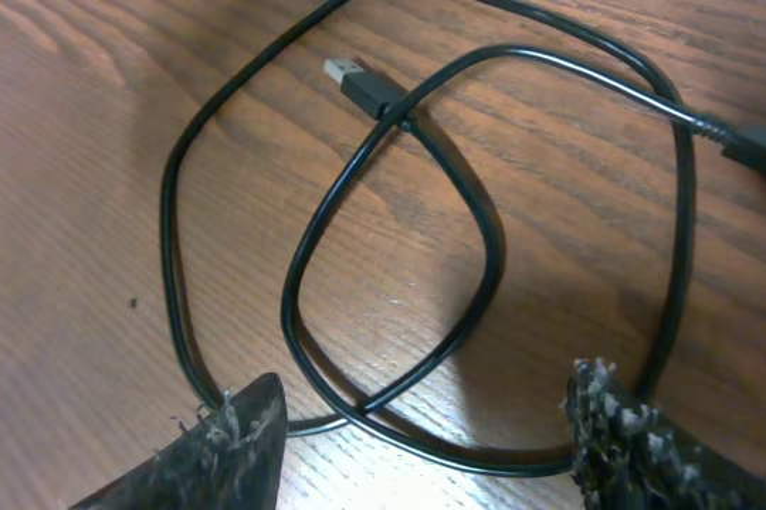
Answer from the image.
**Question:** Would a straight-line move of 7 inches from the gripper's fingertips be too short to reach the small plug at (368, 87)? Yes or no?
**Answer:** No

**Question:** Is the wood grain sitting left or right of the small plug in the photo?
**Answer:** Left

